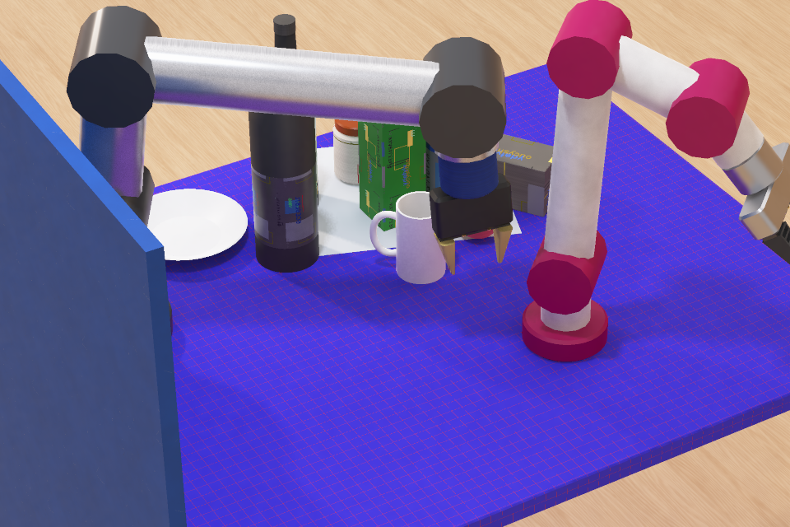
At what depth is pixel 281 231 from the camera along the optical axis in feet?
10.399

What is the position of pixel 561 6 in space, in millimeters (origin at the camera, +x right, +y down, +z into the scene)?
(381, -588, 5346)

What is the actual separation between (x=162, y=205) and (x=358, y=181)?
285 mm

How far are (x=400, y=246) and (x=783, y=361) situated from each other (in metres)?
0.535

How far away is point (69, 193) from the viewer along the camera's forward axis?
2474 mm

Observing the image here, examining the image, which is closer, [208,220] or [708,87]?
[708,87]

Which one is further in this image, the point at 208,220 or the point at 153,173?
the point at 153,173

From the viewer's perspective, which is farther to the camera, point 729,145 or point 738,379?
point 738,379

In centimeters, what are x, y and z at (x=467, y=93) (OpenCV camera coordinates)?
(8.7, -20.5, 282.6)

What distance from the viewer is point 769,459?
4042mm

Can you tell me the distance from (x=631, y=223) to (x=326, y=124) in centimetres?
172.7

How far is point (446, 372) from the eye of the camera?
119.13 inches

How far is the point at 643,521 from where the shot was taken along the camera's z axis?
12.843ft

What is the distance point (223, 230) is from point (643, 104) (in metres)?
0.732

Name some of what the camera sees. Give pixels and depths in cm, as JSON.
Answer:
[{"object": "bottle", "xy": [284, 191], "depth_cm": 313.1}]

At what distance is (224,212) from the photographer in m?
3.307

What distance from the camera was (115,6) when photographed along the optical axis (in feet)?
9.445

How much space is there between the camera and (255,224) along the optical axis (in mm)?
3197
